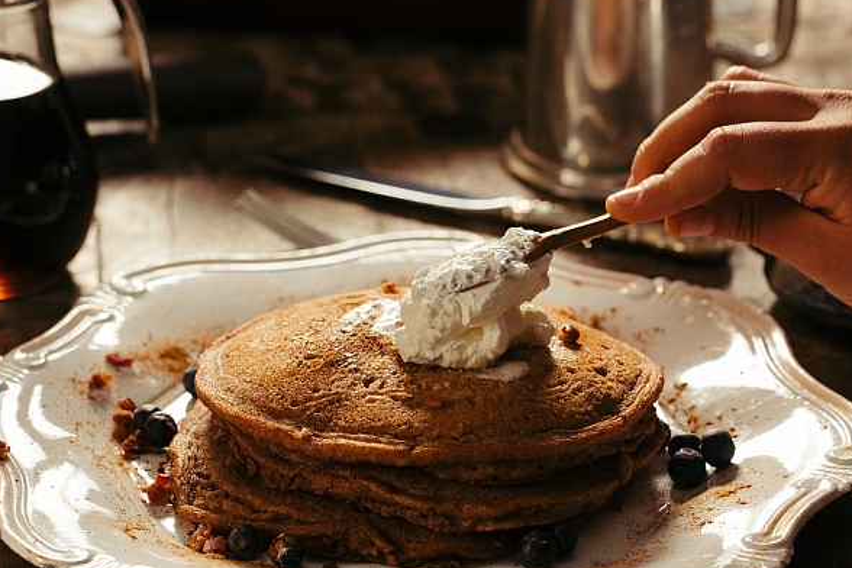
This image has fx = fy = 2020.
Need to know how long the pancake seen at (404,435) is before moving on. Give it in cm. Use a full sentence. From one end to the other, the pancake seen at (404,435) is roughly 14.1 centimeters.
depth from camera for the pancake seen at (404,435)
Give it in cm. Use a full sentence. The pancake seen at (404,435) appears at a camera distance of 57.0 centimeters.
Kindly provide the distance between the butter knife seen at (494,207) and the pancake seen at (404,435). Give it in cm. Use a full sentence. The segment joining the butter knife seen at (494,207) and the pancake seen at (404,435) has a length of 21.8 centimeters.
